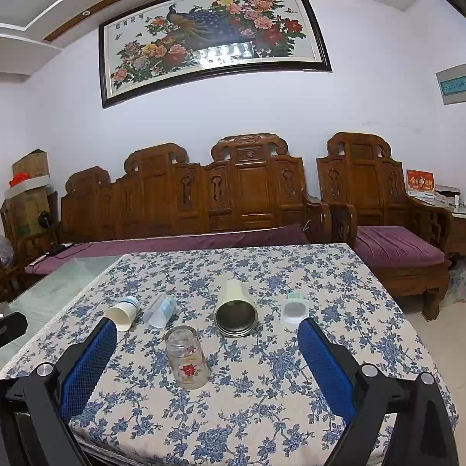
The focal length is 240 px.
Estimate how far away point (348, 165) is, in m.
1.30
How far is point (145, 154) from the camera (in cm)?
162.8
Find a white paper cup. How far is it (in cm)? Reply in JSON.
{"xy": [122, 313], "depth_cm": 52.6}
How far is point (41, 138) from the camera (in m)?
1.78
